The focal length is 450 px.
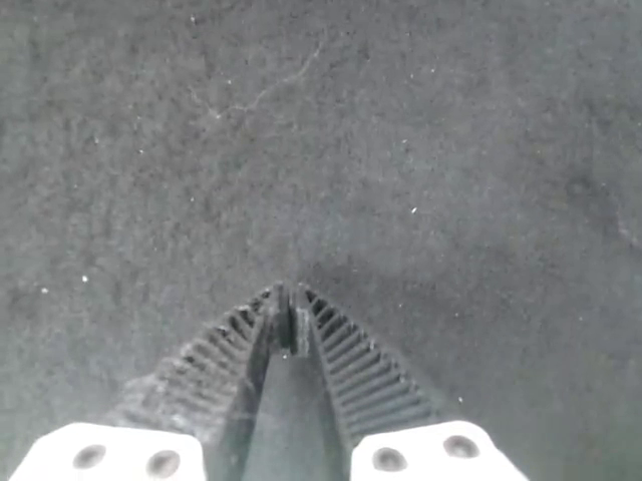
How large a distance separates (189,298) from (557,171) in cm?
11.9

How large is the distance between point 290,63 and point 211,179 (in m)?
0.043

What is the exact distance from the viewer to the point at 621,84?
14.5 centimetres

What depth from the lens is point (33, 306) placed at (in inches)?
5.21

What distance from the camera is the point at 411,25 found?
0.143 metres

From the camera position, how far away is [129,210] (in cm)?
13.5

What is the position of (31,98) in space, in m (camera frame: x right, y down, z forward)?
(-0.084, -0.040, 0.136)

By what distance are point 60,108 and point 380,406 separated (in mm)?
123

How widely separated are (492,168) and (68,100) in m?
0.130

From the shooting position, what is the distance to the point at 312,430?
13.2 cm

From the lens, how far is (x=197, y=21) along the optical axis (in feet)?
0.460

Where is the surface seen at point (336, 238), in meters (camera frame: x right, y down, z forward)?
(0.006, 0.002, 0.137)

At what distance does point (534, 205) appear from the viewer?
0.141 m

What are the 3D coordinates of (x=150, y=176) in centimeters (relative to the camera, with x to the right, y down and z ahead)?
(-4.9, -1.7, 13.6)

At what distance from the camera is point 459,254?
0.457ft

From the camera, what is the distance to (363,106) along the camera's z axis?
0.141 meters

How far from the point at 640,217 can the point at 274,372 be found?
4.81 inches

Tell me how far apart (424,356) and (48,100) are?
136 millimetres
